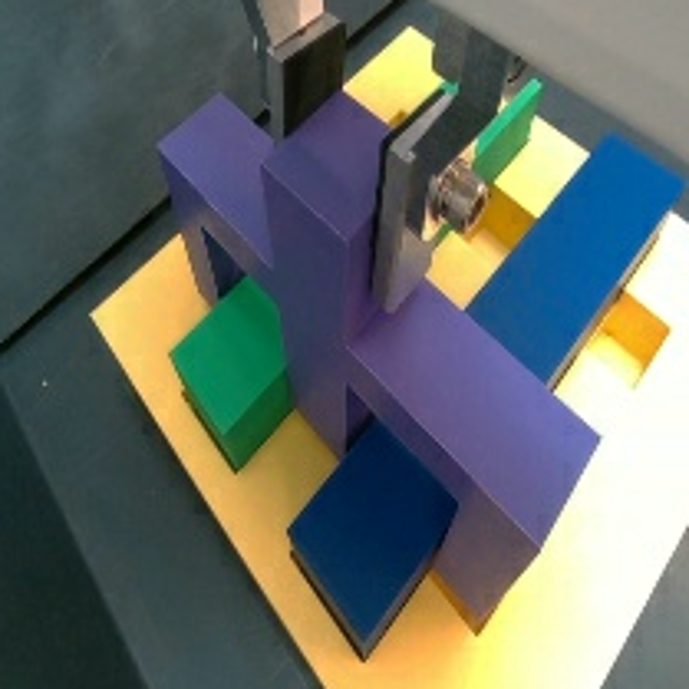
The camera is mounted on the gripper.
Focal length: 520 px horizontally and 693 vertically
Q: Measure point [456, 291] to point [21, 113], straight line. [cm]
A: 25.8 cm.
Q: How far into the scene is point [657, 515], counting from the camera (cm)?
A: 19.8 cm.
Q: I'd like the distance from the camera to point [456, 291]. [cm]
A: 24.0 cm.
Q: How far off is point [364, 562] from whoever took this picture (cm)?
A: 16.5 cm.
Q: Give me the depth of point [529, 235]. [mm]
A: 218 mm.
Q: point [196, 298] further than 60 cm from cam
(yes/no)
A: No.
